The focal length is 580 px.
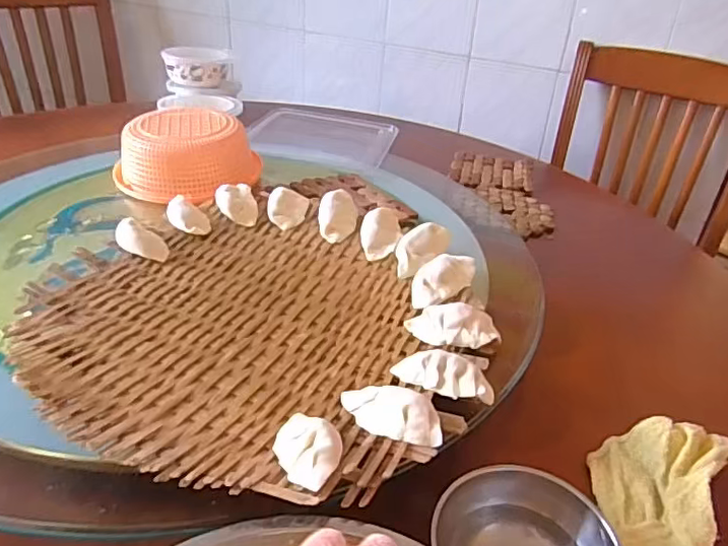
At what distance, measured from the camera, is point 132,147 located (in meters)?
0.69

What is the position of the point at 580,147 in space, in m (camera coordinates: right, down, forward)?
(0.485, -0.281, 1.276)

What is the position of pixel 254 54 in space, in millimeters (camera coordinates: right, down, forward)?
(-281, -563, 1509)

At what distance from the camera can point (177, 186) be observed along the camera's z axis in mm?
678

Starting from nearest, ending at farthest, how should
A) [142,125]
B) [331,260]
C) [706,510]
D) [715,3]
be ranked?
1. [706,510]
2. [331,260]
3. [142,125]
4. [715,3]

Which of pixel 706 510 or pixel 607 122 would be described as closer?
pixel 706 510

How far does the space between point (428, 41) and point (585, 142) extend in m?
0.43

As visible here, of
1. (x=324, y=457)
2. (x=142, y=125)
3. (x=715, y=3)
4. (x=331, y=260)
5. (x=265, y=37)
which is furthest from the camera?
(x=265, y=37)

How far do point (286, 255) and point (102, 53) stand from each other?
121.0cm

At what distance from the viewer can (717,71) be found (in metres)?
1.12

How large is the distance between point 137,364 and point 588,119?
1129 millimetres

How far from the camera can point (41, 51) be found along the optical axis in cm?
143.3

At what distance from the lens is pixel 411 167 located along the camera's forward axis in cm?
83.7

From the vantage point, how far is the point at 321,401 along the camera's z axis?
41.1 centimetres

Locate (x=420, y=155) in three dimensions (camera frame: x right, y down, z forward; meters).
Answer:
(0.100, -0.204, 1.005)

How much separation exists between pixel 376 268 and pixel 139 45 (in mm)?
1316

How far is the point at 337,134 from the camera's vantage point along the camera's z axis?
2.953 ft

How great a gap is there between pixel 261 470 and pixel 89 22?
4.844 feet

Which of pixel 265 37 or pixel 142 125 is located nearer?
pixel 142 125

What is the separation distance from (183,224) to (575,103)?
0.96m

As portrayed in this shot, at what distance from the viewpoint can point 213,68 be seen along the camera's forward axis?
1.02m

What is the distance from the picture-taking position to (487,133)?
55.04 inches

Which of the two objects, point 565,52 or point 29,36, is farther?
point 29,36
